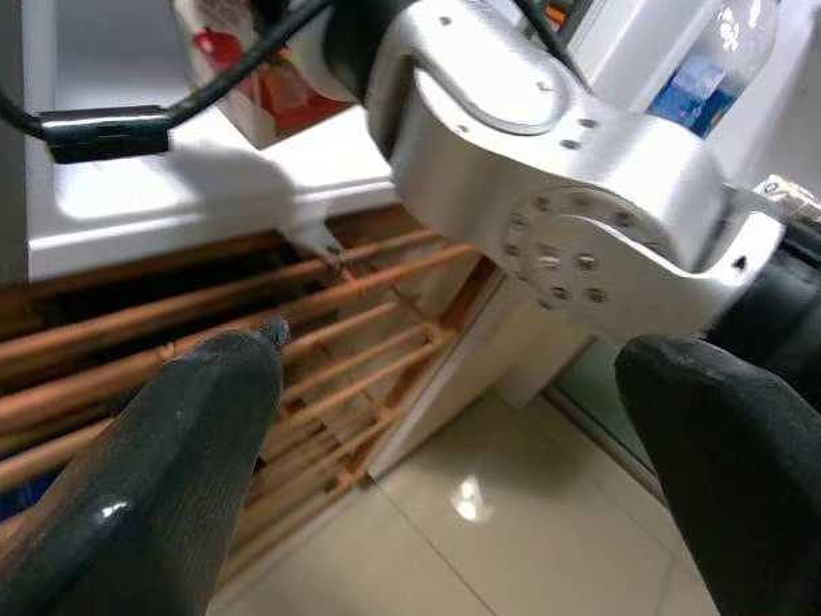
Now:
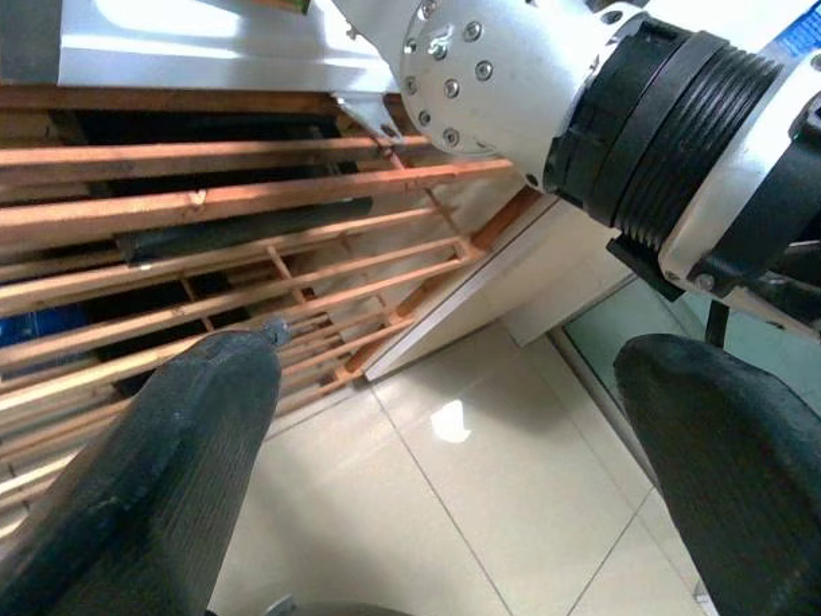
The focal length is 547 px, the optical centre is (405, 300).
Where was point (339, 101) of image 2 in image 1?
[285, 234]
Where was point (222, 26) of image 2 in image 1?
[169, 197]
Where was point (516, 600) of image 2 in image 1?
out of view
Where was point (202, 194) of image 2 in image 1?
[170, 346]
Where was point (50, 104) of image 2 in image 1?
[27, 298]
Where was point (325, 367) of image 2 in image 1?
[327, 474]
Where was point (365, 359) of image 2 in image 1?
[365, 458]
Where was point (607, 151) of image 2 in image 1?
moved
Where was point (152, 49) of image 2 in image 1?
[110, 231]
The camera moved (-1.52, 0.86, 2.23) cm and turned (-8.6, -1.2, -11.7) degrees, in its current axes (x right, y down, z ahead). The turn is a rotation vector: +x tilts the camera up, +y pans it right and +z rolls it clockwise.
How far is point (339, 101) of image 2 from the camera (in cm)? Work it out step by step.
In image 1: (285, 234)
Lens distortion: small
Without the rotation = (285, 234) rotated by (8.6, 1.2, 11.7) degrees = (318, 127)
Parallax in y = 127 - 101 = 26 px
Pixels from centre = 127 - 300 = -173 px
Depth = (focal length * move down - pixels from centre * move ahead) / parallax = (547 * 0.86 - (-173) * 2.23) / 26 = (470.42 - (-385.79)) / 26 = 856.21 / 26 = 32.9 cm
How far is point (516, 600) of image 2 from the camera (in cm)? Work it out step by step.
In image 1: out of view, so can't triangulate
Estimated depth: about 91.8 cm
